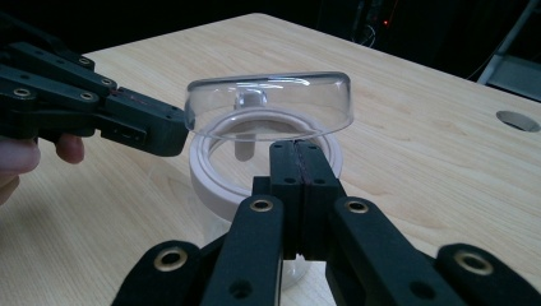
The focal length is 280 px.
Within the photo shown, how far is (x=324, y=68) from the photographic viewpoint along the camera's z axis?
44.6 centimetres

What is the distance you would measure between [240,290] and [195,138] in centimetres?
10.9

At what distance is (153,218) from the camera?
21.5cm

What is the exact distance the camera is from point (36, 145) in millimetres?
126

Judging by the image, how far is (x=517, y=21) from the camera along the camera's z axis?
4.022ft

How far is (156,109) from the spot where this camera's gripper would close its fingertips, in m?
0.08

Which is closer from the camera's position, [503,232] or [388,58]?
[503,232]

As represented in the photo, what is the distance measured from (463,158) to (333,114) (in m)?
0.27

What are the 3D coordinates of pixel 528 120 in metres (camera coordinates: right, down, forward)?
(0.340, -0.043, 0.362)

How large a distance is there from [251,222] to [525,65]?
1691mm

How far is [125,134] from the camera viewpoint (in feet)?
0.44

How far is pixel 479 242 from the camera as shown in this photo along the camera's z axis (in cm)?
21.7

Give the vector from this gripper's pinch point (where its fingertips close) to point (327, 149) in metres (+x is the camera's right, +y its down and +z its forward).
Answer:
(0.020, -0.008, 0.027)

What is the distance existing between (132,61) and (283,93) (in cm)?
41.6

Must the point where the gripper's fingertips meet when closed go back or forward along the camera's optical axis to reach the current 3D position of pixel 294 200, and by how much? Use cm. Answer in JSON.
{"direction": "back", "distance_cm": 3.2}

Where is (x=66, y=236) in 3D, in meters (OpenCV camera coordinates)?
(-0.147, 0.061, 0.199)

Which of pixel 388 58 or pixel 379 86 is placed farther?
pixel 388 58

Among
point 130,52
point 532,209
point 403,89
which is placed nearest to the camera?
point 532,209

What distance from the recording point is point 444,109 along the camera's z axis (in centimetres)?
37.1

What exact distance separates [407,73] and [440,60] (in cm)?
121.9

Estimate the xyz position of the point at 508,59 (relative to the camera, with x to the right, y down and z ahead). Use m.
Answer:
(1.100, -0.432, 1.272)

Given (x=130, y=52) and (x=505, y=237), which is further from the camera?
(x=130, y=52)

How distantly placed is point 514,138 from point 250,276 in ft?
1.34

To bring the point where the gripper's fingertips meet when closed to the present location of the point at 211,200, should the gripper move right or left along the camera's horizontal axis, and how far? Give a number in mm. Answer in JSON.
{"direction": "left", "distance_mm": 36}

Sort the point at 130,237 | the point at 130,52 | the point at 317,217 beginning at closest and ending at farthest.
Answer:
the point at 317,217, the point at 130,237, the point at 130,52

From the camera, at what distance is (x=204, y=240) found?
20.4 cm

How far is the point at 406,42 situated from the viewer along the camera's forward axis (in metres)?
1.47
